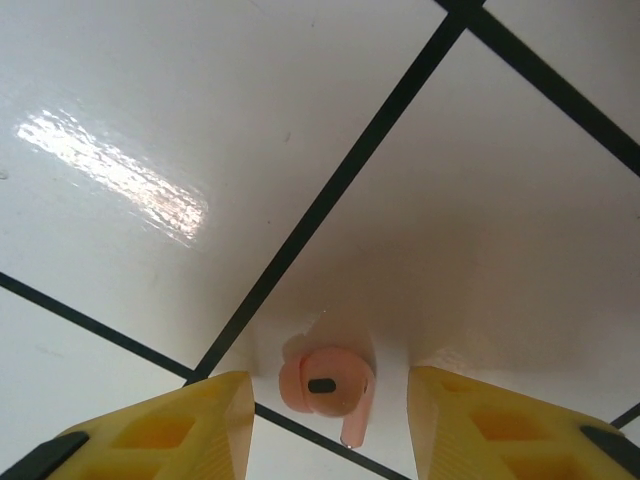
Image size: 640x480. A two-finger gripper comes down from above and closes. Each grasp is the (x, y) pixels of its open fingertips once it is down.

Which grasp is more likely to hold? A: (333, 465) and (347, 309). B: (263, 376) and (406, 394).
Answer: A

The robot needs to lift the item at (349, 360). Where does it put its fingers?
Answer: [[285, 420], [391, 345]]

